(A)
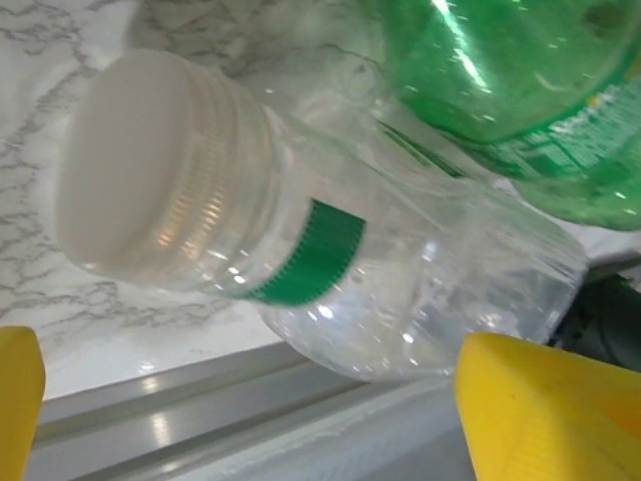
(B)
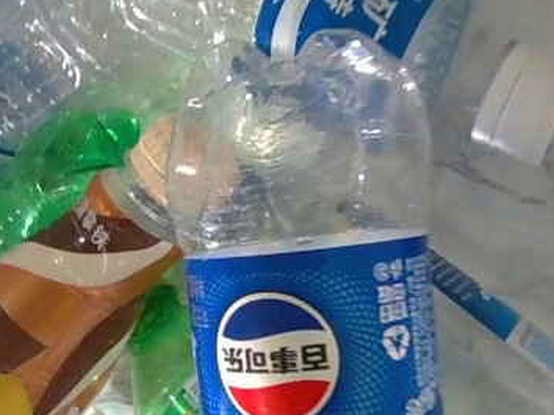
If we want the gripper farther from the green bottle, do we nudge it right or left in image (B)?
right
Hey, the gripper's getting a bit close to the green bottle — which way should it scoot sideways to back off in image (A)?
left
